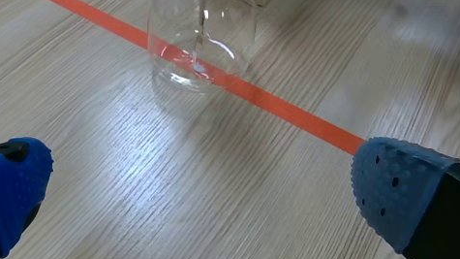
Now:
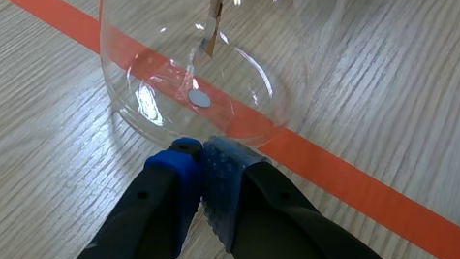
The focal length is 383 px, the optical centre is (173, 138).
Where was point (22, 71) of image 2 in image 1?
[106, 58]
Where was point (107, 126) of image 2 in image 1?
[151, 82]
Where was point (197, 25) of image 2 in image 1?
[195, 31]
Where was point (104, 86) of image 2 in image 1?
[148, 64]
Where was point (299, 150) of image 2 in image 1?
[249, 90]
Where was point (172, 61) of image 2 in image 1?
[184, 51]
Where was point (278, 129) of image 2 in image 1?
[238, 80]
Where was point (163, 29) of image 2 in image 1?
[178, 34]
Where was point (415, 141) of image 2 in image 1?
[314, 84]
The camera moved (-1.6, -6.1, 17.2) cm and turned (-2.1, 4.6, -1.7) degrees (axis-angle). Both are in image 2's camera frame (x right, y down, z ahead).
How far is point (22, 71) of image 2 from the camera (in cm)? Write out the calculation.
Match in image 1: (106, 58)
Lens distortion: small
Corrected for the turn = (106, 58) rotated by (2.1, -4.6, 1.7) degrees = (76, 39)
Shift in x = 76 - 22 = 54 px
Pixels from centre = 76 - 173 = -97 px
Depth = (focal length * move right - pixels from centre * move ahead) / shift = (383 * (-1.6) - (-97) * 17.2) / 54 = (-612.8 - (-1668.4)) / 54 = 1055.6 / 54 = 19.5 cm
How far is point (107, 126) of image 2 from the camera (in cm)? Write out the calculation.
Match in image 1: (151, 82)
Lens distortion: small
Corrected for the turn = (151, 82) rotated by (2.1, -4.6, 1.7) degrees = (122, 66)
Shift in y = 66 - 126 = -60 px
Pixels from centre = 66 - 138 = -72 px
Depth = (focal length * move down - pixels from centre * move ahead) / shift = (383 * (-6.1) - (-72) * 17.2) / (-60) = (-2336.3 - (-1238.4)) / (-60) = -1097.9 / (-60) = 18.3 cm
